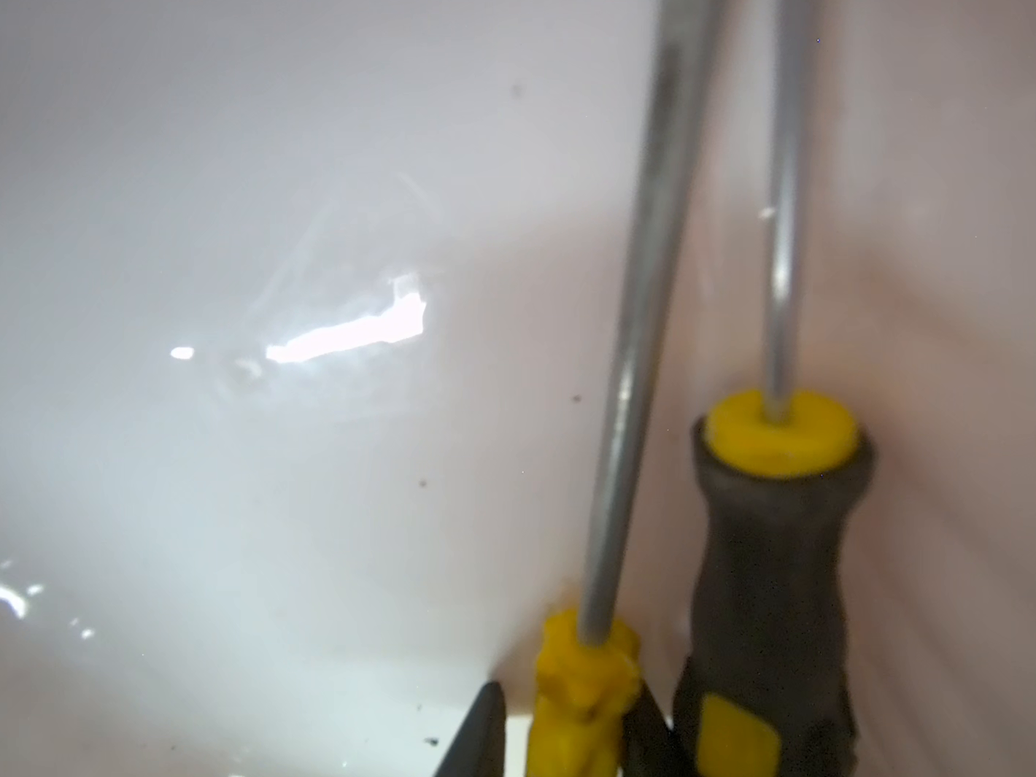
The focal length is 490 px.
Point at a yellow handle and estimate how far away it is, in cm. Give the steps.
Location: (578, 717)
Edge pixels: (529, 730), (621, 740)
Apparent span = √((621 − 529)² + (740 − 730)²) = 93 px
Physical span ≈ 1.6 cm
Distance = focal length × physical span / apparent span = 490 × 1.6 / 93 = 8.4 cm
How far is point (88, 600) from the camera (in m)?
0.087
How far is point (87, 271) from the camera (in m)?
0.062
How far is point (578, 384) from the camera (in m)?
0.067
